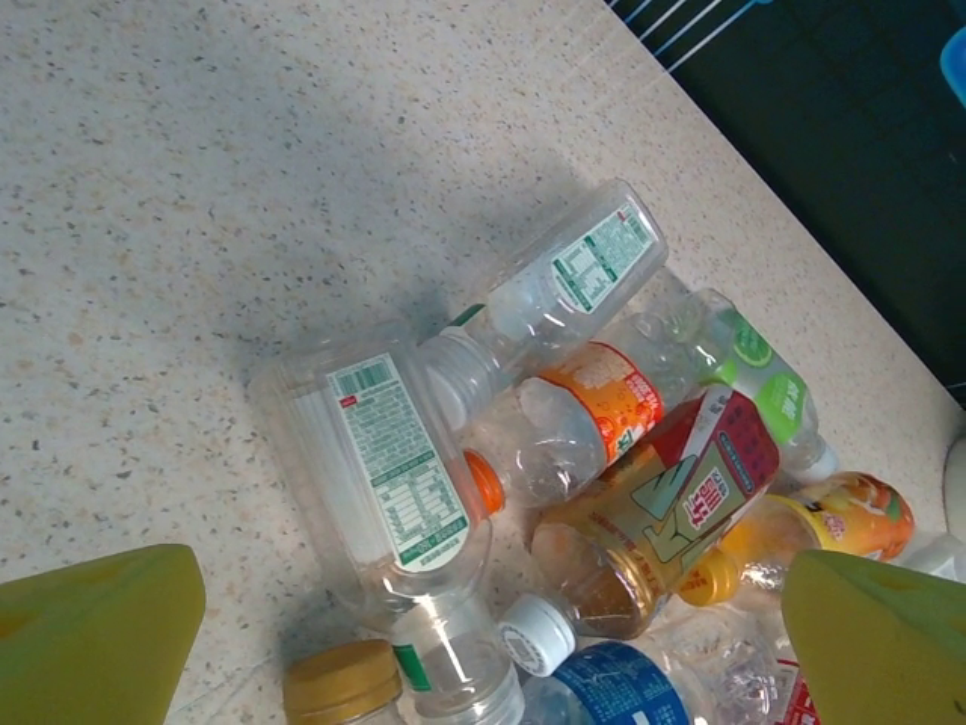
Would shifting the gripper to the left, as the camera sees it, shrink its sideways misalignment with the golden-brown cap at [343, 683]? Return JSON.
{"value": "yes"}
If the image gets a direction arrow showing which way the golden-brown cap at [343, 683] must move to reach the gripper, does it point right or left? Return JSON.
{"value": "right"}
